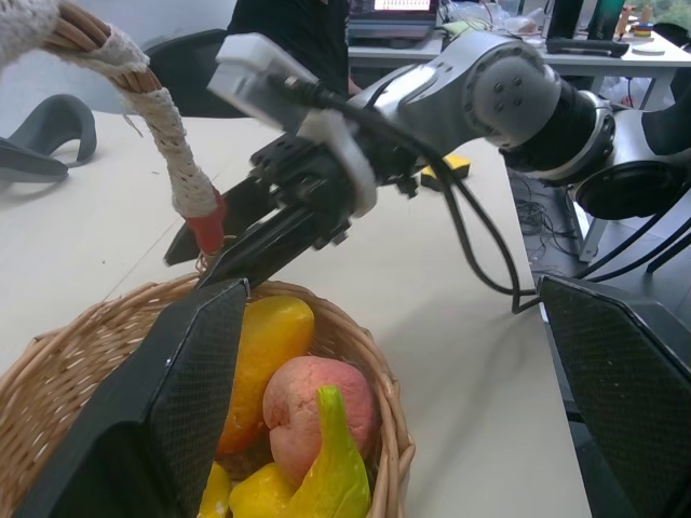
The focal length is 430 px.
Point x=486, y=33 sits 254 millimetres from the camera.
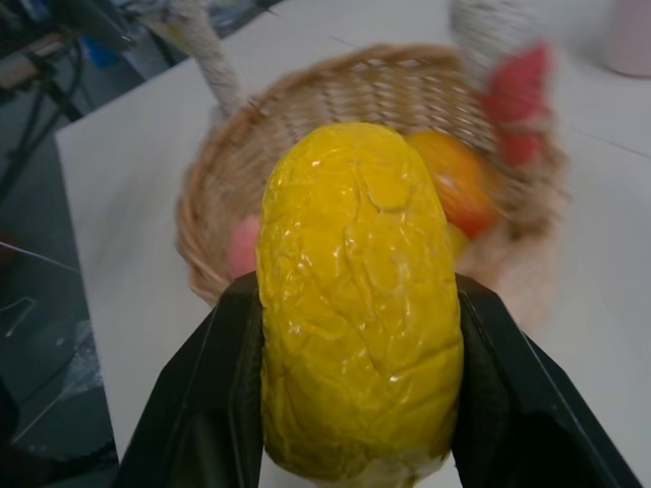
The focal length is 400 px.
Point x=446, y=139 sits 266 millimetres from the camera.
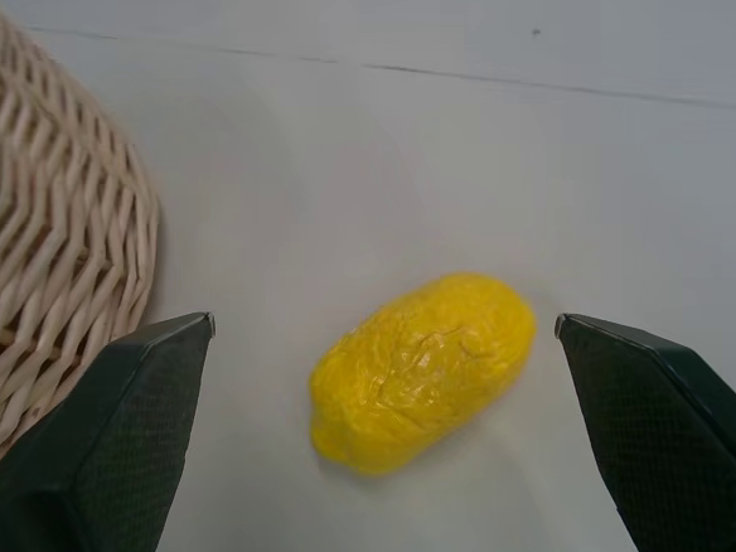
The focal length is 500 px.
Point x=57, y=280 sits 143 millimetres from the camera.
